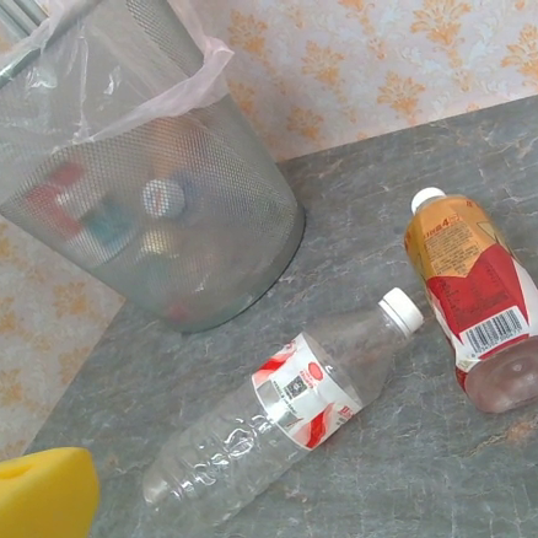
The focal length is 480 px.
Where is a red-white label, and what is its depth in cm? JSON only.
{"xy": [305, 402], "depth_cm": 30.5}
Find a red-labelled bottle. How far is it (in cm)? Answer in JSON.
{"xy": [515, 350], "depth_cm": 24.7}
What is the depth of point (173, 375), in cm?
49.0
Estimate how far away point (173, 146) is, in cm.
38.0
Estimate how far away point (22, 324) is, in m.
0.624
